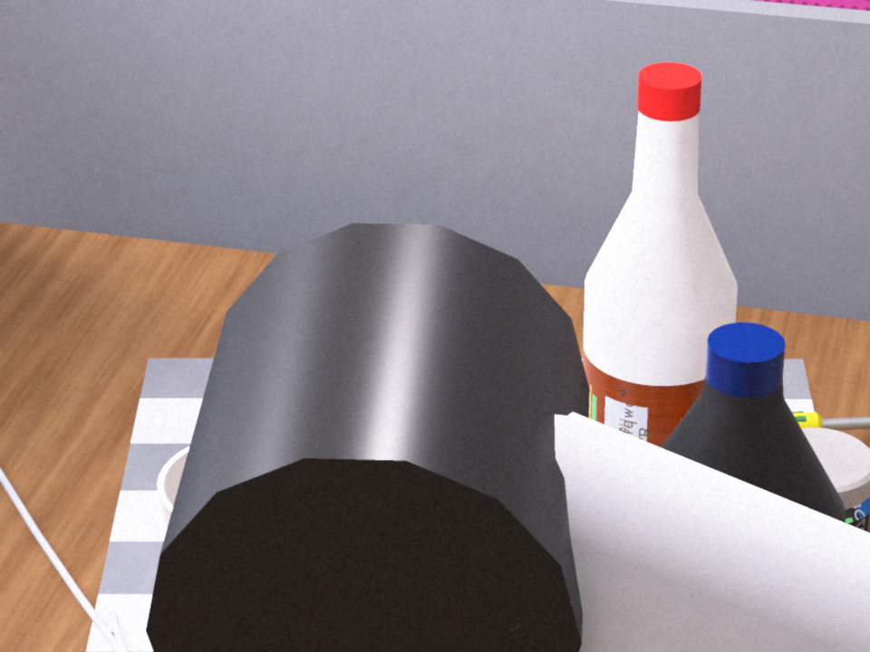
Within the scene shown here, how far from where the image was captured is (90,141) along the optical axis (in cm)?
177.6

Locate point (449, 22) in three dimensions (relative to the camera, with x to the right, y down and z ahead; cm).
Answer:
(1.0, -19.9, 166.3)

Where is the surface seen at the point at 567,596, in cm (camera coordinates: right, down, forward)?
(3.2, 6.4, 60.5)

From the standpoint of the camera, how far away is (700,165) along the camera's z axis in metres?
1.672

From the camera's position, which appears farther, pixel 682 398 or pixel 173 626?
pixel 682 398

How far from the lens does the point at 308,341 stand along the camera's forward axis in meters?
0.639

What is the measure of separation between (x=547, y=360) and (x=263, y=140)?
109.5 centimetres

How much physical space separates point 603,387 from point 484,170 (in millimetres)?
461

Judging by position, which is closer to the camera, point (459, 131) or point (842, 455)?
point (842, 455)

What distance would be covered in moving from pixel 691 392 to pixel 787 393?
0.281 metres

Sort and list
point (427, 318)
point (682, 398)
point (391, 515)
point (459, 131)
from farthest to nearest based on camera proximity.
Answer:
point (459, 131) > point (682, 398) > point (427, 318) > point (391, 515)

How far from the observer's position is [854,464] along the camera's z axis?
1267 mm

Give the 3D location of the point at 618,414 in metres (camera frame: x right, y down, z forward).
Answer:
(0.092, 0.044, 1.275)

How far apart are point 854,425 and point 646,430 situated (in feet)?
0.827

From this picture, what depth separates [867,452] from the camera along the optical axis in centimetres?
127.6

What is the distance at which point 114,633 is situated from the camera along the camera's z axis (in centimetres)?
133.0

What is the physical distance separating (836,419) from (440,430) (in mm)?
911

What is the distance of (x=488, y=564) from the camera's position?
601mm

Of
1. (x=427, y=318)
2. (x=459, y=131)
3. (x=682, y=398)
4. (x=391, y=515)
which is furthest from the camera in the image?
(x=459, y=131)

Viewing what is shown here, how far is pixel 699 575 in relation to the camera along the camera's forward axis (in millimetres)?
624

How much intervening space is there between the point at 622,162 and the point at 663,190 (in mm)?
459

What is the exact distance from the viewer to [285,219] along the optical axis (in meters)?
1.770
